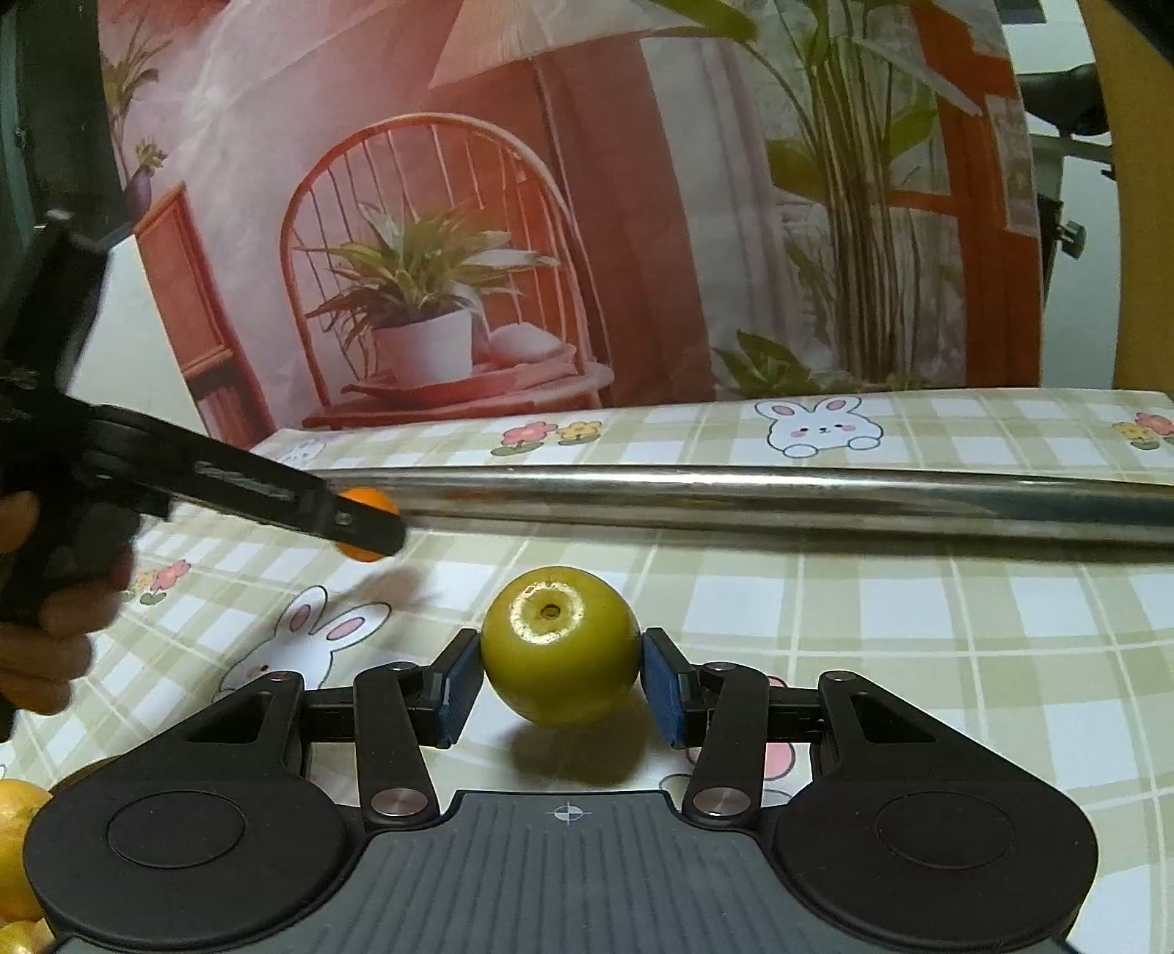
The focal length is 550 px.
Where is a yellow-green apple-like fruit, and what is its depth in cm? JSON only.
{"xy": [562, 654], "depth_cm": 12.5}
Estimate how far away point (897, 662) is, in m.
0.16
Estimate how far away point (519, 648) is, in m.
0.13
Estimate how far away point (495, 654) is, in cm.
13.1
